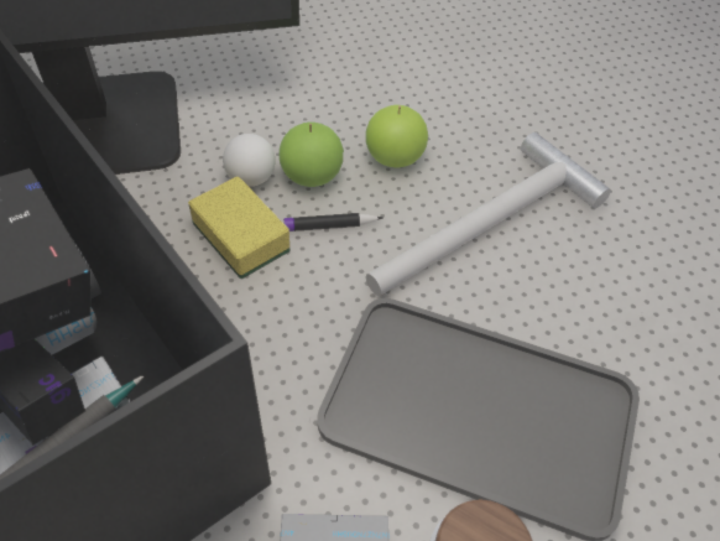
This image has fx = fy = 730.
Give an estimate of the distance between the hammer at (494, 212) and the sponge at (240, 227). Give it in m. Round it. ~0.26 m
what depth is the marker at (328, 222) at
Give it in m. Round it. ~0.76 m
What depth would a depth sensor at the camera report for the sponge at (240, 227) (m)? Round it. ~0.73 m
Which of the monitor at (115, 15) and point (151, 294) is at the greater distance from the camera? the monitor at (115, 15)
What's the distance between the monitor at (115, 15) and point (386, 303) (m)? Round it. ~0.41 m
